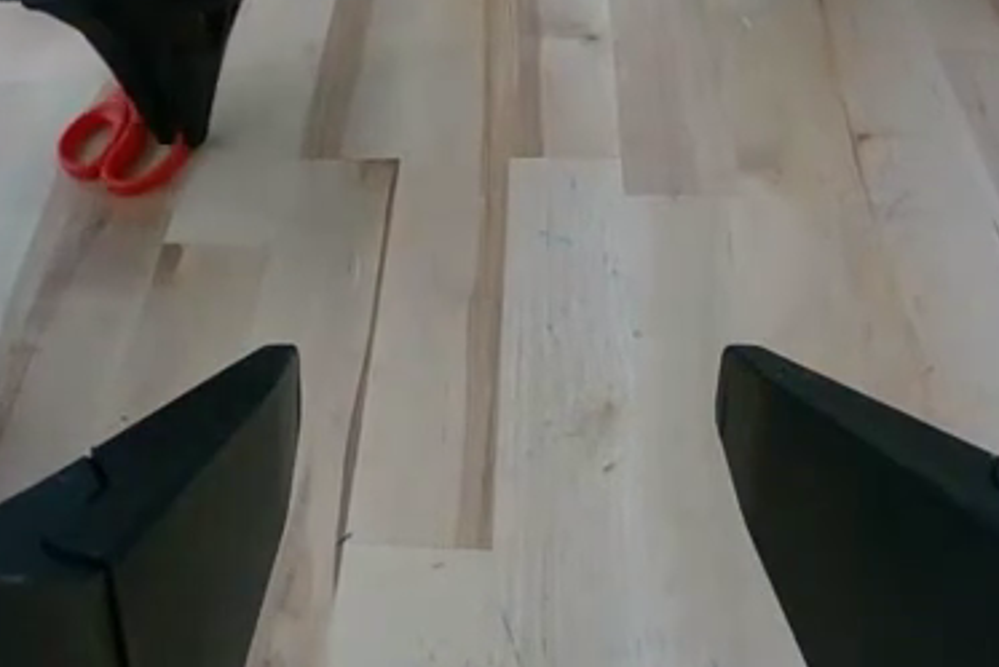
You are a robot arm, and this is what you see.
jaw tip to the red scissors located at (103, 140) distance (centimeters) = 31
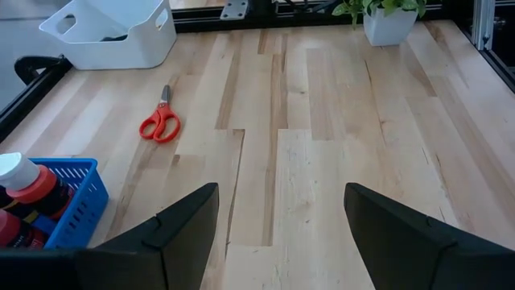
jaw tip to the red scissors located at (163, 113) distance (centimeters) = 32
